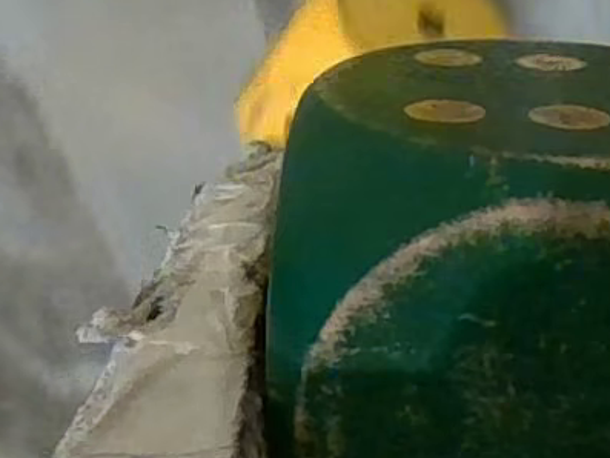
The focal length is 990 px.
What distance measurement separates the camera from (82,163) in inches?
14.38

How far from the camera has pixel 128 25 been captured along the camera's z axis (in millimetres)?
304

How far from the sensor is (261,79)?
0.728 feet

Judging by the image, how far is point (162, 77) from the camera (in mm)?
316

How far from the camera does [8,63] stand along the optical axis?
33.9 cm

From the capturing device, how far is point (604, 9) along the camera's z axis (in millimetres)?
233

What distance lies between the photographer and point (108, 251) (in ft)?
1.319

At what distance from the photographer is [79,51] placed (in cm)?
32.1
